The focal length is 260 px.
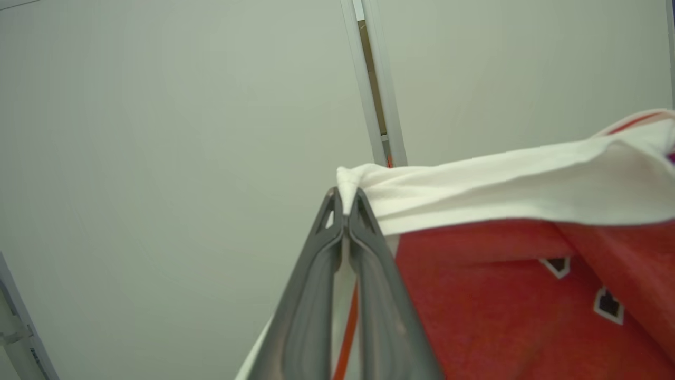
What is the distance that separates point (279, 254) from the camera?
685 millimetres

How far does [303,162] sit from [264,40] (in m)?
0.31

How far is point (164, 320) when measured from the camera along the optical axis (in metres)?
0.68

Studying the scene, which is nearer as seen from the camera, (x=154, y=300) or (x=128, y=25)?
(x=128, y=25)

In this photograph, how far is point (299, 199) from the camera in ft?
2.21

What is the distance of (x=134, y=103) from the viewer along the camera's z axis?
605 millimetres

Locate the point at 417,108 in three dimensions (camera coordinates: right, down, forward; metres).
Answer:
(0.206, -0.187, 0.667)

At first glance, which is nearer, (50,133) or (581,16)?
(50,133)

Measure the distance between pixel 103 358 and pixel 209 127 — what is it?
717 millimetres

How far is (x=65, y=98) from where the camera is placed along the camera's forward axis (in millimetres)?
587

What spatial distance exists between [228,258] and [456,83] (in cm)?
75.7

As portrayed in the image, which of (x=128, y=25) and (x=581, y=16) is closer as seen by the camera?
(x=128, y=25)

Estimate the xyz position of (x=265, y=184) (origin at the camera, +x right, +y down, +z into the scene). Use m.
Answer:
(-0.186, 0.010, 0.660)

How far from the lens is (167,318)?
67.7 centimetres

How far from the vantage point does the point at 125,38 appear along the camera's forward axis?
22.96 inches

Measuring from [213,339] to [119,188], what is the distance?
0.47m

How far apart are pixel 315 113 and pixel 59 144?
63.8 centimetres

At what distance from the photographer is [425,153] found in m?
0.68

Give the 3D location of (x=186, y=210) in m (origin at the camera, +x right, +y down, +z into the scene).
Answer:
(-0.385, 0.076, 0.650)

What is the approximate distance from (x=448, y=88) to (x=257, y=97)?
0.49 meters

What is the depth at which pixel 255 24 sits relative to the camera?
0.61 meters
